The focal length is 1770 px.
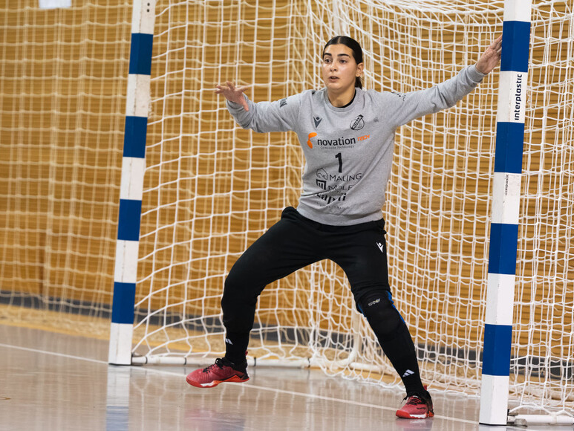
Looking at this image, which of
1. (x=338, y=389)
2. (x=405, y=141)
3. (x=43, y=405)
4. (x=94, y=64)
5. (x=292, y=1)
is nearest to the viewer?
(x=43, y=405)

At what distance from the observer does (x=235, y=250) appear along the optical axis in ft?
49.7

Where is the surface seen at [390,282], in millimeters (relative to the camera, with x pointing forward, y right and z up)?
(11754, 691, -447)

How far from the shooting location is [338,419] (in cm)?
819

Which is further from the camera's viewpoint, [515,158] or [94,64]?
[94,64]

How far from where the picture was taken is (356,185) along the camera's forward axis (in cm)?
824

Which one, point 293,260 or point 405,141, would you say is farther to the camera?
point 405,141

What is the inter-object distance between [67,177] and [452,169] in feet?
22.7

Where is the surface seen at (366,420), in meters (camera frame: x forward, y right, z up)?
(8.17, 0.37, -0.95)

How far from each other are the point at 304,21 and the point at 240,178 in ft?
5.69

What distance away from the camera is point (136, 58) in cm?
1054

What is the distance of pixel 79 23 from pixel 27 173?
178cm

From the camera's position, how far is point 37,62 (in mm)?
17265

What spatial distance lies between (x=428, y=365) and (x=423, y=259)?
911 millimetres

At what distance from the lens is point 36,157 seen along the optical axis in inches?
700

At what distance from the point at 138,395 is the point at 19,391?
579mm

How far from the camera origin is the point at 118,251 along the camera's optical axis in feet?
34.8

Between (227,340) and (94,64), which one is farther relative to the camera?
(94,64)

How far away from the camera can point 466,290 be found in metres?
12.2

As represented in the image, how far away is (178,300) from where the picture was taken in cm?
1547

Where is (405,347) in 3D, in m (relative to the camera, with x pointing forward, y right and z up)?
(8.16, 0.54, -0.61)

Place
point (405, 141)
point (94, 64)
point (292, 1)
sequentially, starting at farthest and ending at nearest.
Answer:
point (94, 64)
point (292, 1)
point (405, 141)

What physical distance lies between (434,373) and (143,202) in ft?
19.2
